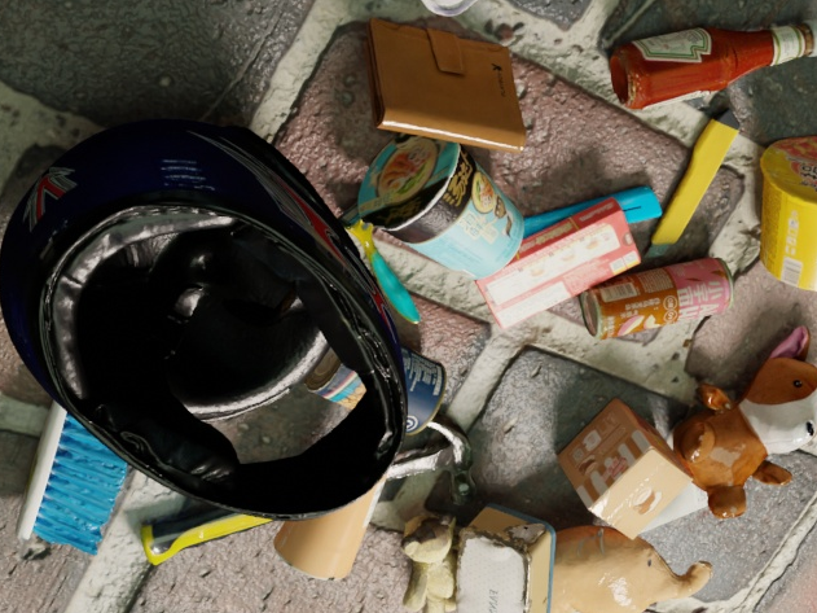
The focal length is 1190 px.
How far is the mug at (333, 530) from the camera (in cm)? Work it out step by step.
Opposite edges: (275, 536), (383, 485)
True size across the line of sight ≈ 11.2 cm
Apparent size = √((383 - 275)² + (536 - 485)²) = 119 px
Depth = focal length × true size / apparent size = 1190 × 11.2 / 119 = 112.0 cm
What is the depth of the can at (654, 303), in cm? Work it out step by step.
Opposite edges: (581, 314), (731, 279)
True size across the line of sight ≈ 15.4 cm
Apparent size = √((731 - 581)² + (314 - 279)²) = 154 px
Depth = focal length × true size / apparent size = 1190 × 15.4 / 154 = 119.0 cm
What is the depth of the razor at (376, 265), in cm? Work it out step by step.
Opposite edges: (351, 207), (414, 323)
True size across the line of sight ≈ 12.0 cm
Apparent size = √((414 - 351)² + (323 - 207)²) = 132 px
Depth = focal length × true size / apparent size = 1190 × 12.0 / 132 = 108.2 cm
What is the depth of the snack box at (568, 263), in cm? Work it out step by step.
Opposite edges: (483, 299), (629, 227)
True size across the line of sight ≈ 15.5 cm
Apparent size = √((629 - 483)² + (299 - 227)²) = 163 px
Depth = focal length × true size / apparent size = 1190 × 15.5 / 163 = 113.2 cm
